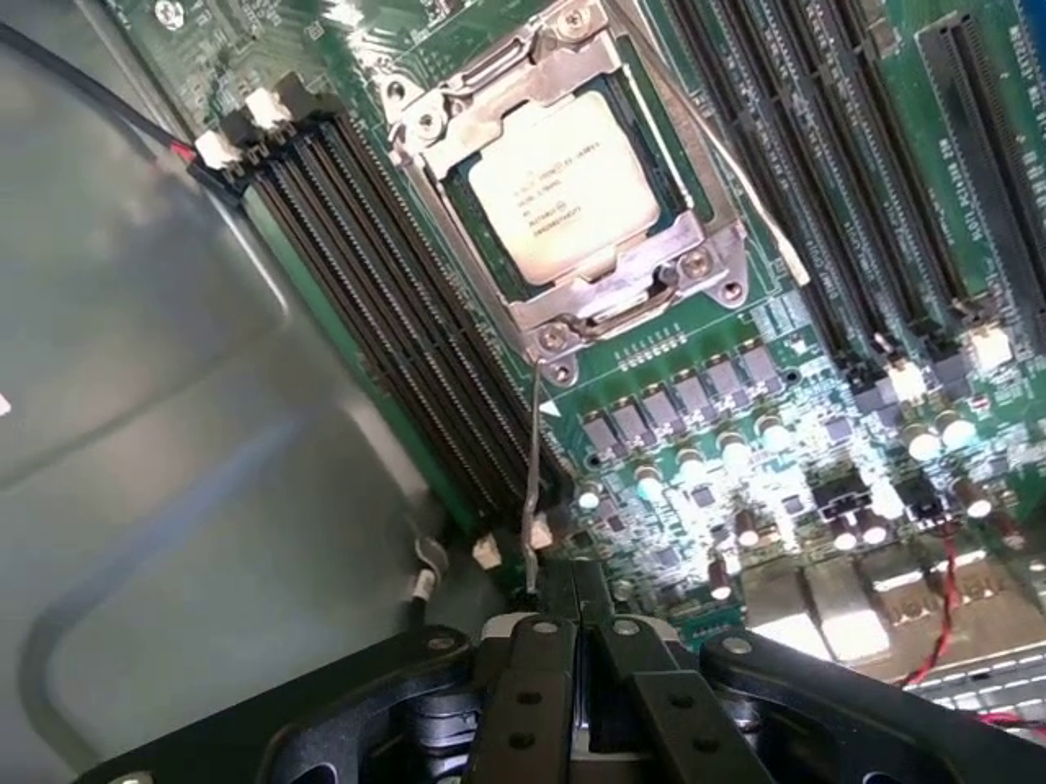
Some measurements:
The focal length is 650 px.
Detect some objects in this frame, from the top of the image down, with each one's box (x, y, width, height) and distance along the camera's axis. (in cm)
1. metal CPU socket bracket: [376, 0, 373, 385], 16.3 cm
2. green motherboard: [106, 0, 940, 676], 17.9 cm
3. black RAM slot: [807, 0, 170, 333], 16.3 cm
4. black expansion slot: [667, 0, 209, 385], 16.7 cm
5. black RAM slot: [709, 0, 188, 353], 16.2 cm
6. black expansion slot: [917, 13, 129, 338], 15.2 cm
7. black cable: [0, 21, 194, 139], 16.3 cm
8. black expansion slot: [247, 111, 322, 413], 19.3 cm
9. cylindrical capacitor: [935, 410, 42, 39], 18.0 cm
10. cylindrical capacitor: [755, 415, 38, 37], 19.2 cm
11. cylindrical capacitor: [901, 423, 40, 39], 18.3 cm
12. cylindrical capacitor: [717, 431, 35, 39], 19.5 cm
13. cylindrical capacitor: [636, 466, 28, 35], 20.4 cm
14. cylindrical capacitor: [951, 477, 41, 42], 18.7 cm
15. cylindrical capacitor: [577, 480, 24, 31], 21.1 cm
16. cylindrical capacitor: [734, 508, 26, 39], 20.1 cm
17. cylindrical capacitor: [855, 508, 32, 38], 19.5 cm
18. cylindrical capacitor: [829, 518, 29, 34], 19.6 cm
19. red wire: [899, 532, 60, 156], 18.6 cm
20. cylindrical capacitor: [708, 557, 24, 44], 21.5 cm

